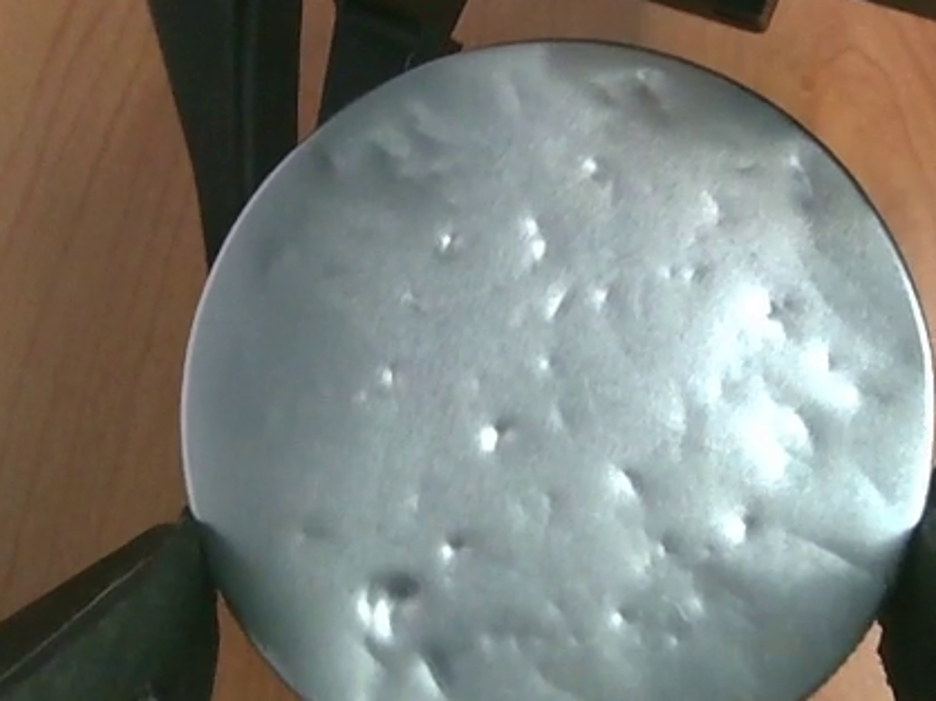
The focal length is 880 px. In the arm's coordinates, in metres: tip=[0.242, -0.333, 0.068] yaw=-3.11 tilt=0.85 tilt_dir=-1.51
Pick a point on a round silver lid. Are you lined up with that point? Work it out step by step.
Round silver lid: at (560, 363)
Going straight down, the gripper lands at: (551, 582)
Gap right in the image ~ 0.002 m
Gap up in the image ~ 0.022 m
Image right, in the arm's axes = (cos(yaw), sin(yaw)) = (cos(-3.11), sin(-3.11)) = (-1.000, -0.032)
Image up, in the arm's axes = (-sin(yaw), cos(yaw)) = (0.032, -1.000)
Move = gap right * image right + gap up * image up = 0.002 * (-1.000, -0.032) + 0.022 * (0.032, -1.000) = (-0.001, -0.022) m
Target = tip + move = (0.242, -0.333) + (-0.001, -0.022) = (0.241, -0.355) m
Length of the move = sqrt((-0.001)**2 + (-0.022)**2) = 0.022 m
Lined up (within 0.02 m)? 0.022 >= 0.02, so no
